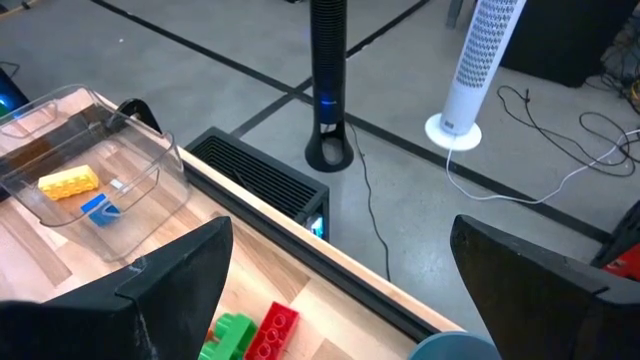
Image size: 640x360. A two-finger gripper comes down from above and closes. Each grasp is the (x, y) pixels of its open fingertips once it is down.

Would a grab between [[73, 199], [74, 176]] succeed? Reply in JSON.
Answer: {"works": true}

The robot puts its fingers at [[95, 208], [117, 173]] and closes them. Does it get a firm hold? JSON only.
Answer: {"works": false, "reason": "misses"}

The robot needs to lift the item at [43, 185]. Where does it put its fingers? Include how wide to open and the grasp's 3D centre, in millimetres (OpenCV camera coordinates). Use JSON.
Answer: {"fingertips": [[42, 195], [103, 182]], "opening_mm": 88, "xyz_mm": [-374, 17, 490]}

